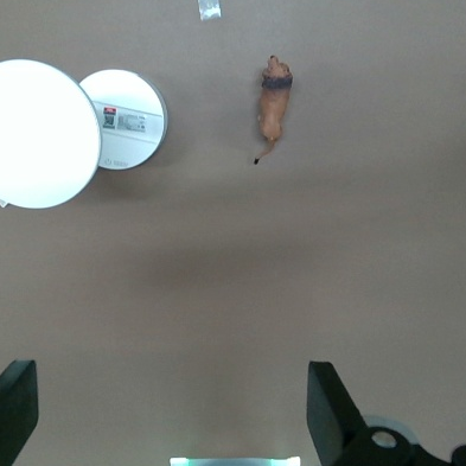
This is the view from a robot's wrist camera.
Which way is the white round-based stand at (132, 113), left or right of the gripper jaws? left
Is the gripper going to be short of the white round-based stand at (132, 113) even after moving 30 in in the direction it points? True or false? false
